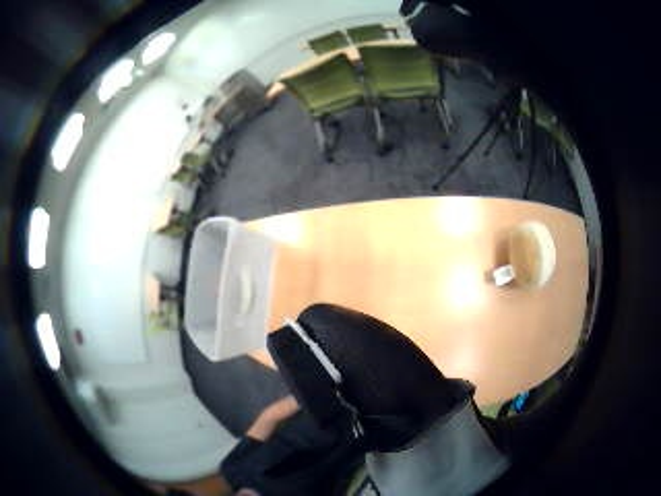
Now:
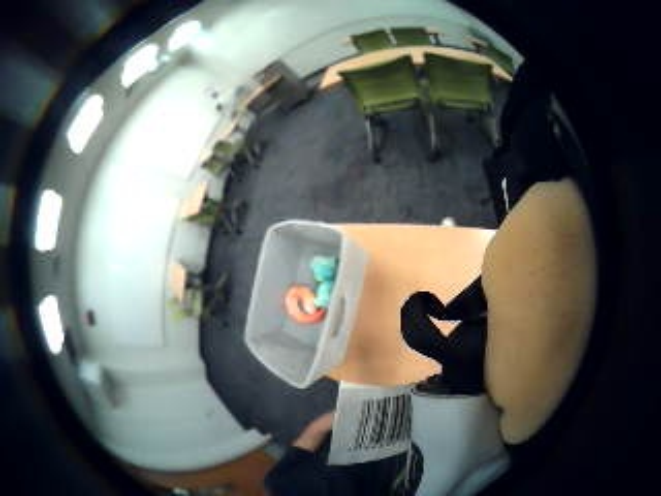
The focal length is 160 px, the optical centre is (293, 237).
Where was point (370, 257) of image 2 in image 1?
[280, 244]
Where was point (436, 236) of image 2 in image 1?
[336, 217]
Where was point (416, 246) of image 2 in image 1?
[316, 230]
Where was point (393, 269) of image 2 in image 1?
[297, 253]
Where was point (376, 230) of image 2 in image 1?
[285, 220]
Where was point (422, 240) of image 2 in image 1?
[322, 223]
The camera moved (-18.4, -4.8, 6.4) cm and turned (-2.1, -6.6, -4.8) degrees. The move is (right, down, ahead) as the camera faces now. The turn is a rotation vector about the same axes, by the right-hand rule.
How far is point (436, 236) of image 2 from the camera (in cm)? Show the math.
In image 1: (336, 217)
Lens distortion: too large to triangulate
Depth: about 29.1 cm
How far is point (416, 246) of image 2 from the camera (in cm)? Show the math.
In image 1: (316, 230)
Lens distortion: too large to triangulate
Depth: about 31.8 cm
